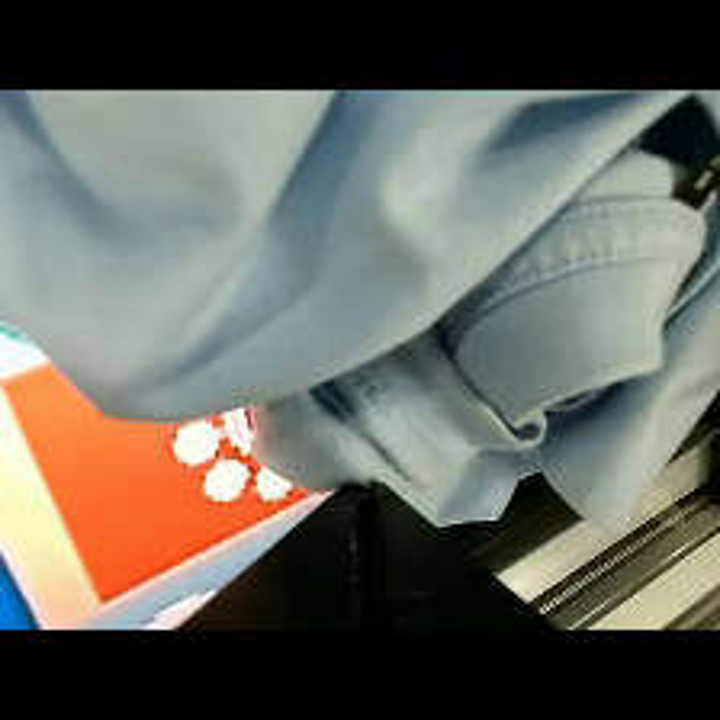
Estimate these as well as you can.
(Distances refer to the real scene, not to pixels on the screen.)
distance from the point at (509, 544) to the point at (631, 573) - 6.9 cm.
sensor-to-point at (242, 544) distance - 24.1 cm.
depth of the point at (509, 544) - 30.9 cm.
